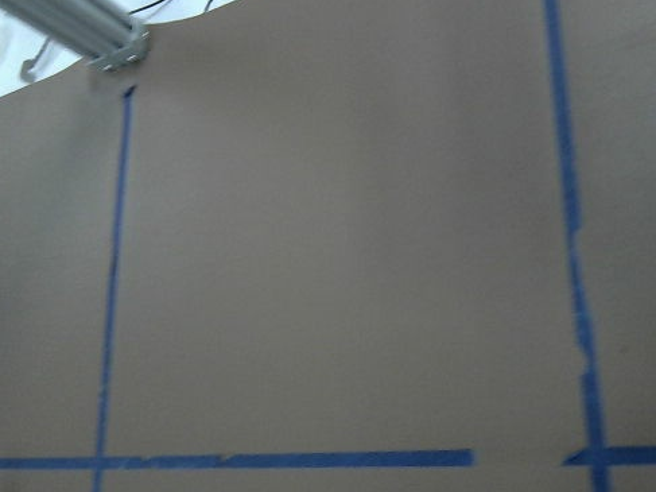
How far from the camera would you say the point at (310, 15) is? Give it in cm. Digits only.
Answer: 52.8
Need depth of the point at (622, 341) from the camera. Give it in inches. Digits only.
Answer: 13.7
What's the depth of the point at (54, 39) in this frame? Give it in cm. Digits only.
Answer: 59.4
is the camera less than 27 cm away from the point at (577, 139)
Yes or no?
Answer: no
